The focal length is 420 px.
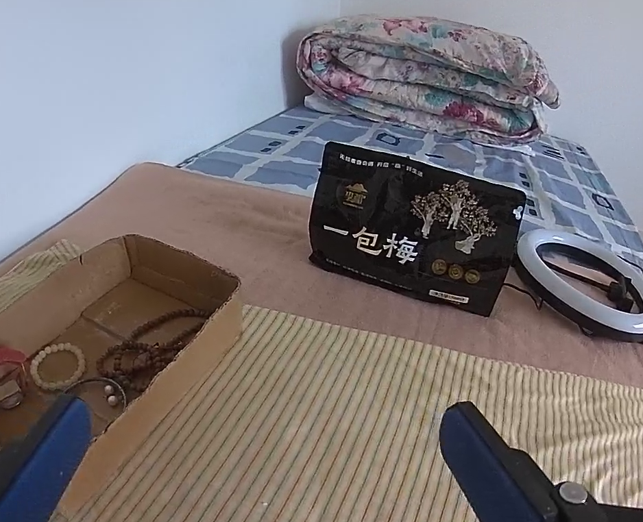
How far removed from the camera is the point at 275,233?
1.884ft

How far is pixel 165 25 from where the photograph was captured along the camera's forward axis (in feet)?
2.167

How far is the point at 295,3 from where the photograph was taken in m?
1.103

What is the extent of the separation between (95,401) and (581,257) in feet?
2.303

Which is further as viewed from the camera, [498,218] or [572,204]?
[572,204]

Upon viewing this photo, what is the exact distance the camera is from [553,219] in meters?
0.748

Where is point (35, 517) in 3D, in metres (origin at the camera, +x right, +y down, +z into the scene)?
(-0.057, 0.054, 0.060)

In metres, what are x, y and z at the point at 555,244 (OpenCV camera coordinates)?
(0.379, -0.028, 0.605)

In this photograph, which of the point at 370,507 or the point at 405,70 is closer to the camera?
the point at 370,507

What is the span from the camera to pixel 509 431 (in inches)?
12.99

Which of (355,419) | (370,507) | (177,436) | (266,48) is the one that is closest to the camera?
(370,507)

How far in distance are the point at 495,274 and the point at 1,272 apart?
0.610m

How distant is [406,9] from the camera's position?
1.367m

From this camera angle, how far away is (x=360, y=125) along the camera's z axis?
43.86 inches

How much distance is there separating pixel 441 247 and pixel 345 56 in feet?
2.761

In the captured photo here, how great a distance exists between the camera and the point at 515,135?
3.485 ft

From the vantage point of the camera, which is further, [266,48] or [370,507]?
[266,48]

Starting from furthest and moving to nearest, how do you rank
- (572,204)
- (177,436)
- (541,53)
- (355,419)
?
(541,53) → (572,204) → (355,419) → (177,436)

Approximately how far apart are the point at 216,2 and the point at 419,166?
2.137 ft

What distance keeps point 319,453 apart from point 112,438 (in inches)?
6.16

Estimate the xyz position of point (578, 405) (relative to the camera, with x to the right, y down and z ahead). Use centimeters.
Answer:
(26.9, 14.1, 35.6)

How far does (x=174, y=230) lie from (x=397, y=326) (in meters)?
0.327

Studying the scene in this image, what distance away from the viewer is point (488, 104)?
3.454 ft
